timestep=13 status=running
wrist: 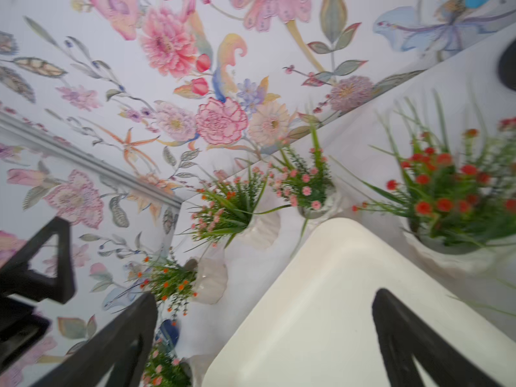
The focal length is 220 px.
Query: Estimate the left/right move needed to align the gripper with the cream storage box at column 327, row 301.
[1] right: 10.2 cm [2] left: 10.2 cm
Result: 1
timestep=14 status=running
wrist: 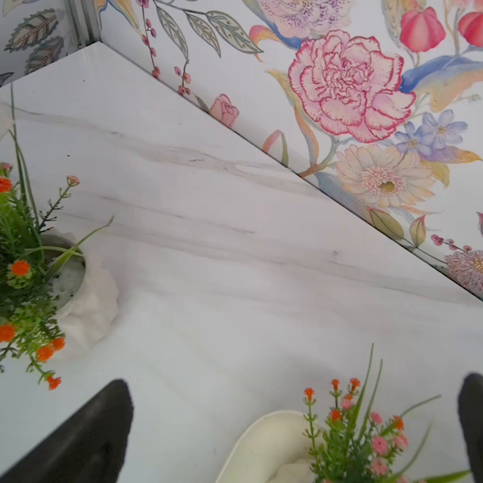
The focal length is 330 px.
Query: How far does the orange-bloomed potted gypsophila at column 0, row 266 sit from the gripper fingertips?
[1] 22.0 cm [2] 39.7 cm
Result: 1
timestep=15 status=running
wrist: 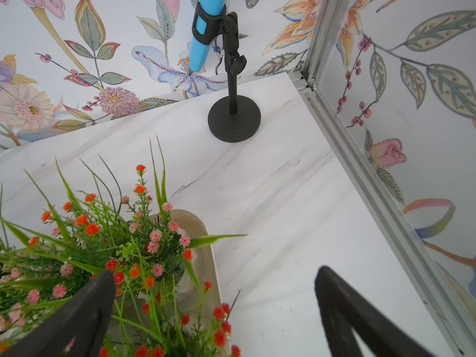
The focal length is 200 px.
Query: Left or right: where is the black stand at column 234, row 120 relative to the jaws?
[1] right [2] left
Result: 1
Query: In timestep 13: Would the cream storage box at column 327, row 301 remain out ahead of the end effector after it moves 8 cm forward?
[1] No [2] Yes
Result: 2
